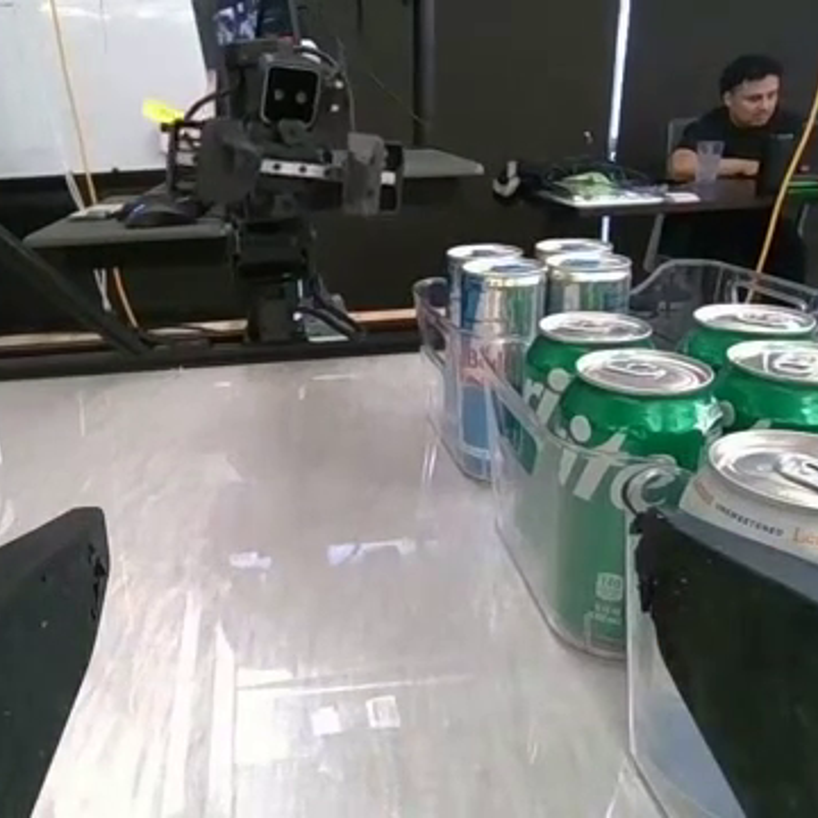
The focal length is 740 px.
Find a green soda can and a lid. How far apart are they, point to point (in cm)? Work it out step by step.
Green soda can: at (639, 410), depth ≈ 29.8 cm
Lid: at (810, 473), depth ≈ 22.3 cm
Offset in the image plane ≈ 2.7 cm
Depth offset = 29.8 - 22.3 = 7.5 cm
Straight-line distance = √(offset in the image plane² + depth offset²) = √(2.7² + 7.5²) = 8.0 cm
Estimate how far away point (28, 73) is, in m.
2.98
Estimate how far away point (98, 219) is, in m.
1.51
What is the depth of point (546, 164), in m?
3.11
